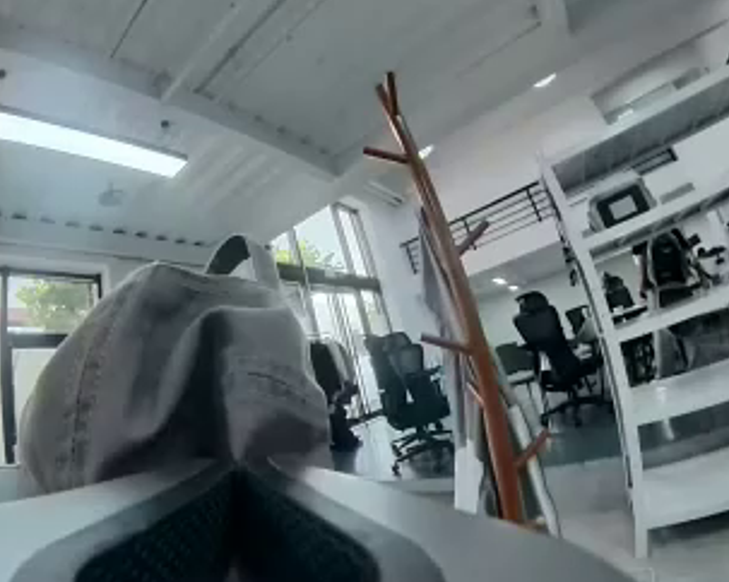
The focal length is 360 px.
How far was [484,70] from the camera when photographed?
2422 millimetres

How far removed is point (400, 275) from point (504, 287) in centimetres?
279.9

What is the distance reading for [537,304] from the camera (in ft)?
10.487

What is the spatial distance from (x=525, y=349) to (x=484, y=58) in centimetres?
245.9

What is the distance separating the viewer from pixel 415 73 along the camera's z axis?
2.342m

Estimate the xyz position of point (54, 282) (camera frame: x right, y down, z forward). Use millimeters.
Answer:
(-2920, -68, 2627)

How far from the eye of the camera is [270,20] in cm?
157.2

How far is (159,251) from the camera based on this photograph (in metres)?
3.406

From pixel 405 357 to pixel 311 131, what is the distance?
6.846 feet

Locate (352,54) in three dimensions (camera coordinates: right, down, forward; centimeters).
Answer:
(0.2, -142.1, 200.3)

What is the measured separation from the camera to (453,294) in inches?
27.32

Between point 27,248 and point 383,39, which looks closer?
point 383,39

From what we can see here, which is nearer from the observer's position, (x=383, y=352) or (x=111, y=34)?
(x=111, y=34)

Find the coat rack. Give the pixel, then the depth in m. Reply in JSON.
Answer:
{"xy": [467, 313], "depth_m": 0.673}

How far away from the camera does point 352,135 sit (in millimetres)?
2812

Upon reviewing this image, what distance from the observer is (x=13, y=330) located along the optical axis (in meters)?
2.192

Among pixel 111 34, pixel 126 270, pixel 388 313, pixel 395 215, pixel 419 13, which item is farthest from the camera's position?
pixel 395 215

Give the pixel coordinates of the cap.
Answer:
(174, 373)

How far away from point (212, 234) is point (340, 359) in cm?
240.0
